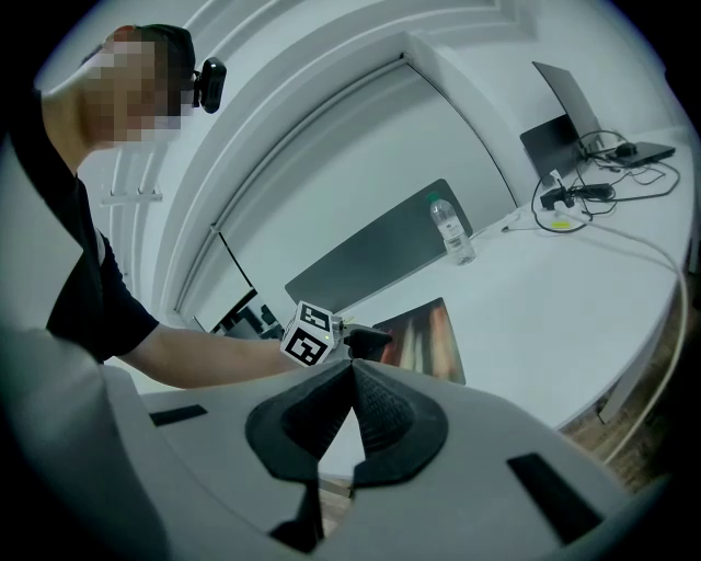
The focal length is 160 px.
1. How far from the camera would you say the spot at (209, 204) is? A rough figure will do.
0.88 m
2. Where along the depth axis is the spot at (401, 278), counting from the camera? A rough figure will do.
0.64 m
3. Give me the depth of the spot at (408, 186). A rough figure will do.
0.76 m
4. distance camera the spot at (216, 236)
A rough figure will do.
1.13 m
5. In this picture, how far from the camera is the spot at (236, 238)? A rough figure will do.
1.08 m
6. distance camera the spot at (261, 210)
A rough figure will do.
0.97 m
